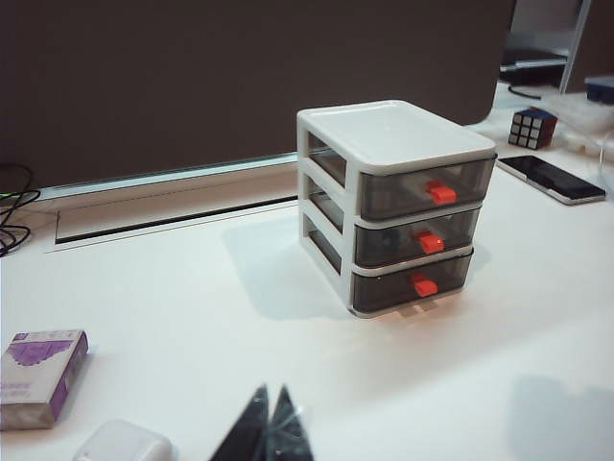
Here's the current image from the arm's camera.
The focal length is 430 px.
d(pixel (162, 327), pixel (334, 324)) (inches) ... 6
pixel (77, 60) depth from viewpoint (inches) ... 21
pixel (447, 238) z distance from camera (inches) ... 16
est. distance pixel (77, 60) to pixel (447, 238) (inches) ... 19
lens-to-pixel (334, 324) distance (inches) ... 16
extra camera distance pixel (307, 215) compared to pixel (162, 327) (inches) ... 3
